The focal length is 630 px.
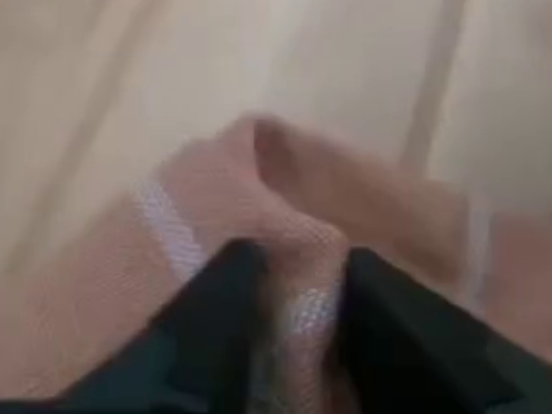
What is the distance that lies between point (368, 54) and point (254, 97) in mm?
32

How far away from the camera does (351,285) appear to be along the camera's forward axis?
9.8 centimetres

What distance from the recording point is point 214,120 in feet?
0.47

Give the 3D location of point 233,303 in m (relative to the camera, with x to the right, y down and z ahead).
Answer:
(-0.006, 0.012, 0.081)

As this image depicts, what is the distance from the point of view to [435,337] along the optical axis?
0.07m

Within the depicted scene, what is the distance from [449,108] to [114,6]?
8.6 cm

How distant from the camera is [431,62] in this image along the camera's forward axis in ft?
0.52

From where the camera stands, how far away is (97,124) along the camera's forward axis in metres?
0.14

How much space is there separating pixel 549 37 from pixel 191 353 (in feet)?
0.47

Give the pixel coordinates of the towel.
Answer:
(295, 291)

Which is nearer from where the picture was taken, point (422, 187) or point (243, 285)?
point (243, 285)

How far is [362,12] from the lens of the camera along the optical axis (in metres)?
0.15

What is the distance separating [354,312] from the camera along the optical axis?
0.316 feet

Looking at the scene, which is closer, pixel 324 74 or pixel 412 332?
pixel 412 332

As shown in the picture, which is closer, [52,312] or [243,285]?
[243,285]

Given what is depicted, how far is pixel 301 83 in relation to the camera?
0.489 ft

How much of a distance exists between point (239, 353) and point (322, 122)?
82mm

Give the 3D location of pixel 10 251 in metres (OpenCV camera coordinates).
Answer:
(-0.056, 0.009, 0.129)
